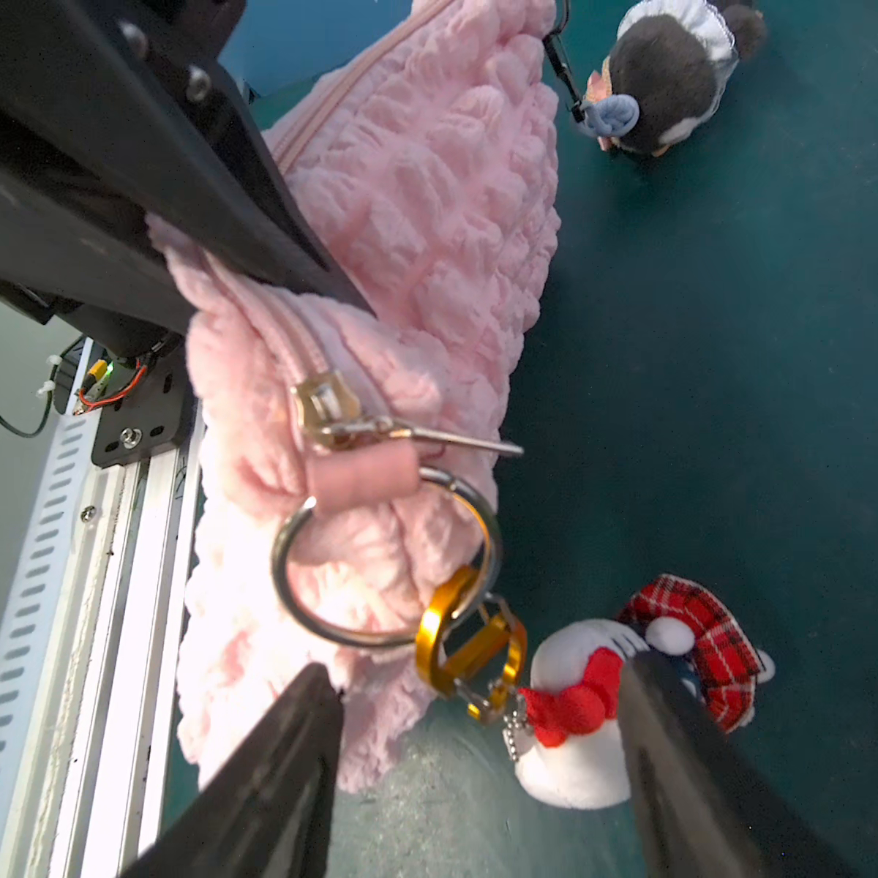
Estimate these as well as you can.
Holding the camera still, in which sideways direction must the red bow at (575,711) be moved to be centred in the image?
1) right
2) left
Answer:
2) left
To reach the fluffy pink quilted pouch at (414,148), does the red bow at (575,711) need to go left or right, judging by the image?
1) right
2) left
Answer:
2) left
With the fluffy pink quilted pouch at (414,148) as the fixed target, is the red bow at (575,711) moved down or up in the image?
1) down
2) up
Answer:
2) up
